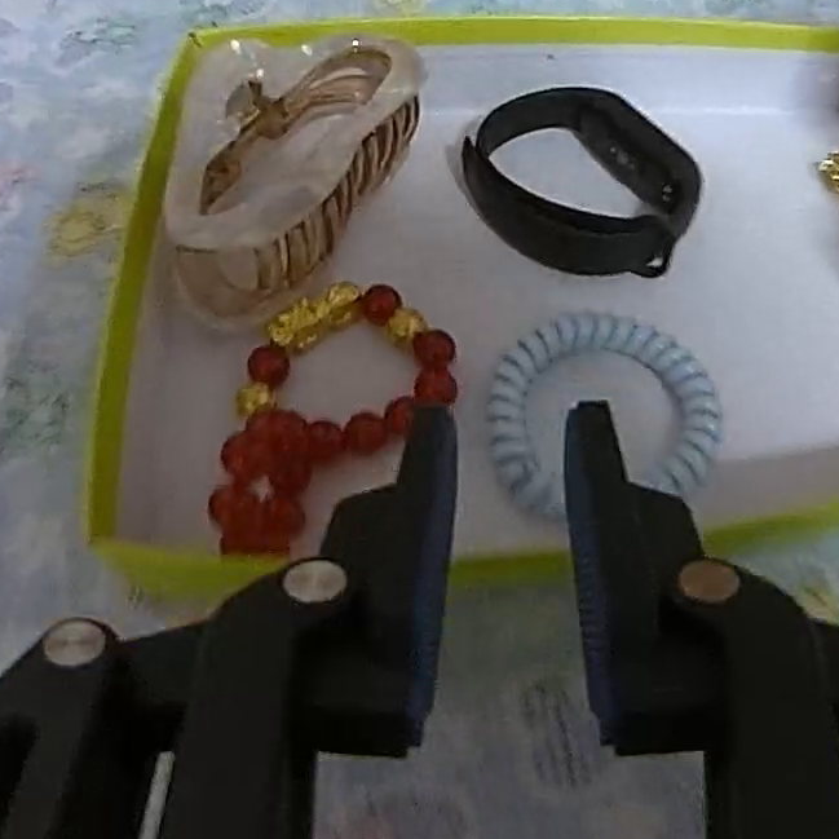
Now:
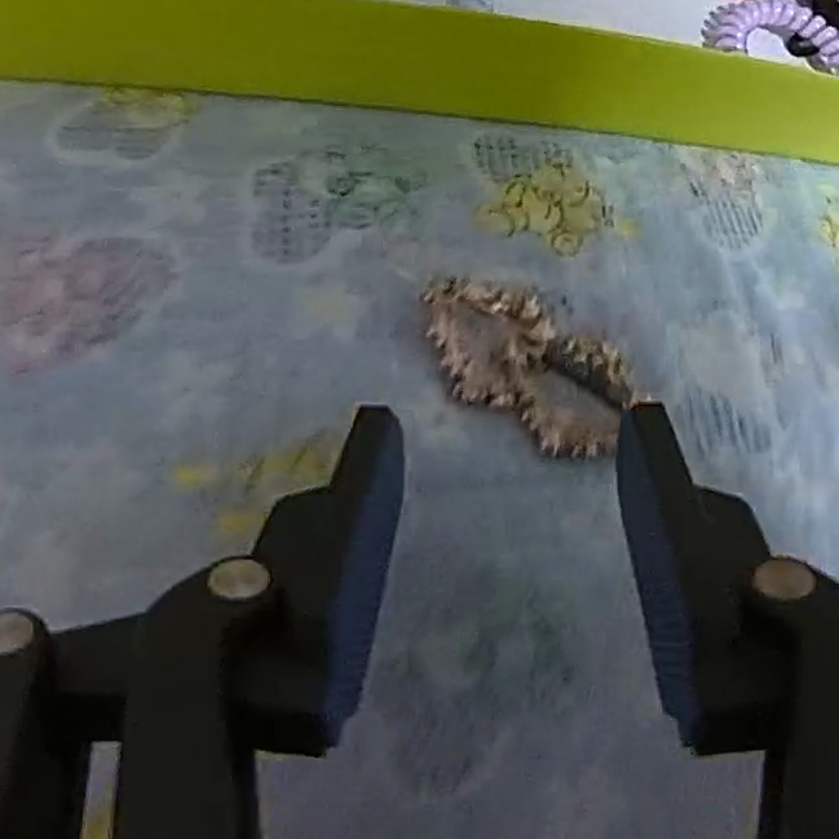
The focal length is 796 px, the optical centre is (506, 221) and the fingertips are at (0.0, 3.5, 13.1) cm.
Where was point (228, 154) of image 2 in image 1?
[483, 675]
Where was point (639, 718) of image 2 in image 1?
out of view
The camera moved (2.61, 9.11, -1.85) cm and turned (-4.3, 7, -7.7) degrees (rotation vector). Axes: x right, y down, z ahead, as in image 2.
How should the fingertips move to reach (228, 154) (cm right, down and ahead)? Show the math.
Match in image 1: (483, 675)
Lens distortion: too large to triangulate
Estimated depth ~ 16.1 cm
Right of the camera ~ -5.9 cm
Down from the camera ~ -1.4 cm
From the fingertips = (right, down, depth) - fingertips = (-5.9, -1.4, 16.1) - (0.0, 3.5, 13.1) = (-5.9, -4.9, 3.0) cm
Between the fingers? no
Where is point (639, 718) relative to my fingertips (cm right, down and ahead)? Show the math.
Match in image 1: out of view, so can't triangulate
Estimated depth ~ 11.5 cm
Right of the camera ~ 2.3 cm
Down from the camera ~ 8.5 cm
From the fingertips = (right, down, depth) - fingertips = (2.3, 8.5, 11.5) - (0.0, 3.5, 13.1) = (2.3, 5.0, -1.6) cm
Between the fingers? no
